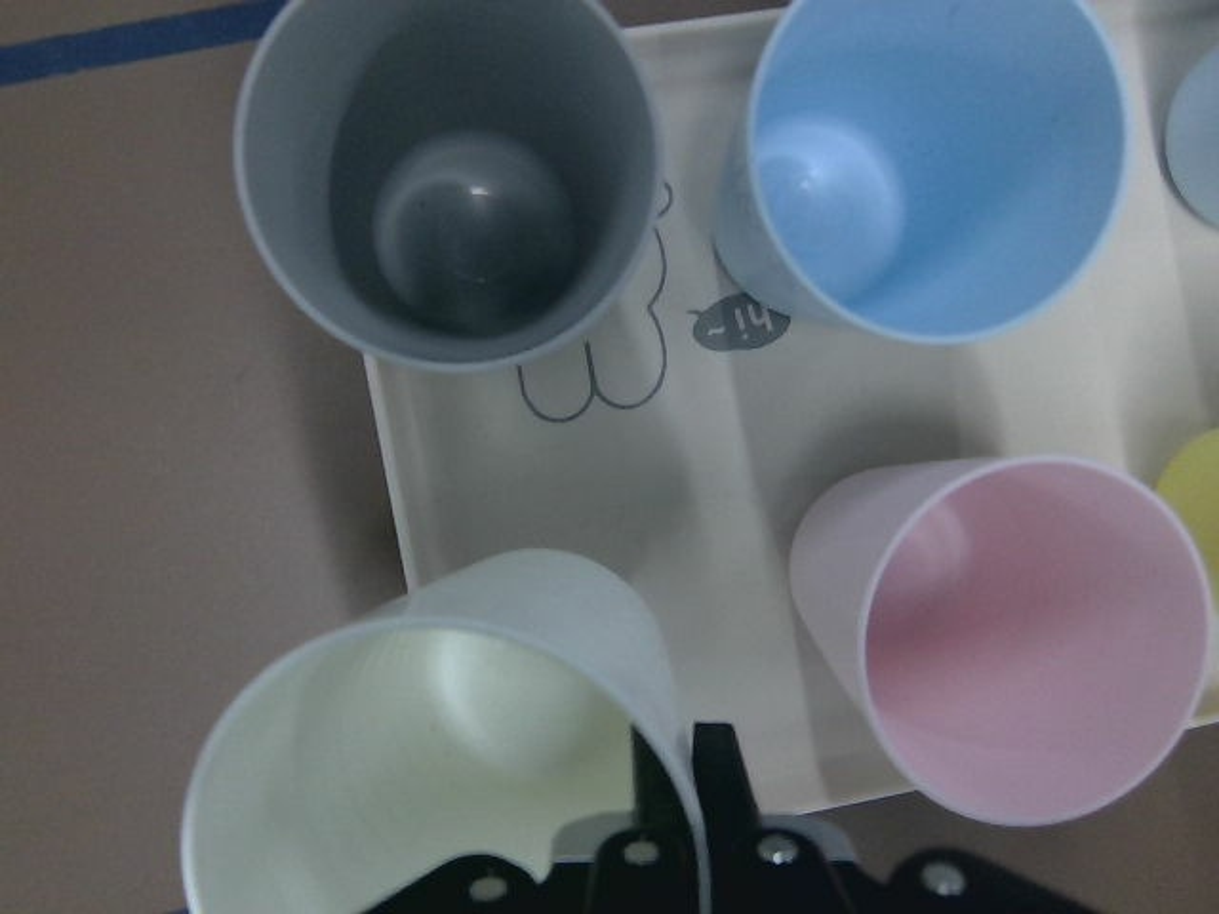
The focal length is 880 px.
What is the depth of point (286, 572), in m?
0.242
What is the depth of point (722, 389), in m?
0.250
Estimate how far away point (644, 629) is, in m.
0.199
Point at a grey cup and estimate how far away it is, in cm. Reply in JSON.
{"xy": [446, 181], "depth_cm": 23.3}
